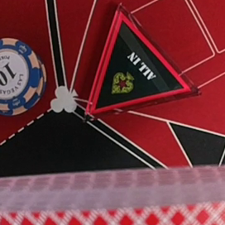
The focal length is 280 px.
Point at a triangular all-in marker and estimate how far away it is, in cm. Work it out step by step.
Position in the image: (136, 72)
Edge pixels: (87, 111), (156, 49)
Size in the image = √((156 - 87)² + (111 - 49)²) = 93 px
True size ≈ 5.3 cm
Depth = focal length · true size / size in the image = 280 · 5.3 / 93 = 16.0 cm
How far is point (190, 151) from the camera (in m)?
0.175
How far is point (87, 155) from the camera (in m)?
0.168
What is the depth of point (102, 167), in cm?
17.2
